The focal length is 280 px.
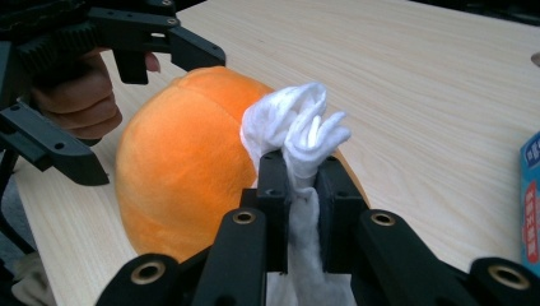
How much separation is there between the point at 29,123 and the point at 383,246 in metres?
0.137

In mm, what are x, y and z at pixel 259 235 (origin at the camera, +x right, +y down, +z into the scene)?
(-2, 18, 62)

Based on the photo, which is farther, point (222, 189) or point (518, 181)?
point (518, 181)

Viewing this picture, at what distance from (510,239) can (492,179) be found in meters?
0.052

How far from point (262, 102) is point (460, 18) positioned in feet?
1.479

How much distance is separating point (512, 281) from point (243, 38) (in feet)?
1.429

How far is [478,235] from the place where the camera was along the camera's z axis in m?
0.192

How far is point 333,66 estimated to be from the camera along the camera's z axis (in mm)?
352

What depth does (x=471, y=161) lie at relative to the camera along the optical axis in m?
0.235

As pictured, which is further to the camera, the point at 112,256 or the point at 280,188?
the point at 112,256

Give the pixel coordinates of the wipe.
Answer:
(296, 134)

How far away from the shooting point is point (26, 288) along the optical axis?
29.1cm

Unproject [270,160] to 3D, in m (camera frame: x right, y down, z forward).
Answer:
(0.000, 0.002, 0.093)

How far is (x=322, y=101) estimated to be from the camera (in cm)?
11.0

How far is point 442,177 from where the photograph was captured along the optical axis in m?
0.227

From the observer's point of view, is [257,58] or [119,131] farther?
[257,58]

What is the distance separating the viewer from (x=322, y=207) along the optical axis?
0.084 meters

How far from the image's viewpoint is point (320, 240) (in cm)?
8.5
